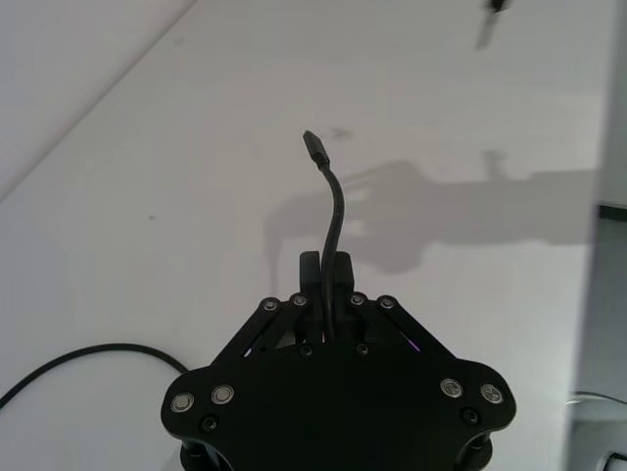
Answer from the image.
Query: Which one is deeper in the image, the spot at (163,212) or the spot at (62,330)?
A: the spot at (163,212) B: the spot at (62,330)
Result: A
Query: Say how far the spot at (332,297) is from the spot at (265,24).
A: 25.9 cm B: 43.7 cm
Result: B
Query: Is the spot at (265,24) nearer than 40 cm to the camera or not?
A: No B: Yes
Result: A
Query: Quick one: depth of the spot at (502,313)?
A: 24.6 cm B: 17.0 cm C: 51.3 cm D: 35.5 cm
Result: A
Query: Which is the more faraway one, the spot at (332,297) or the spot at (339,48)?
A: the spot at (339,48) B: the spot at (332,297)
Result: A
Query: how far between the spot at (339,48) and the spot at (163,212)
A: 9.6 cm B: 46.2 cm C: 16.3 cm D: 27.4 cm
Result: D
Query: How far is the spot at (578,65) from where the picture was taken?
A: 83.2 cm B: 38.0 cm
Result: B
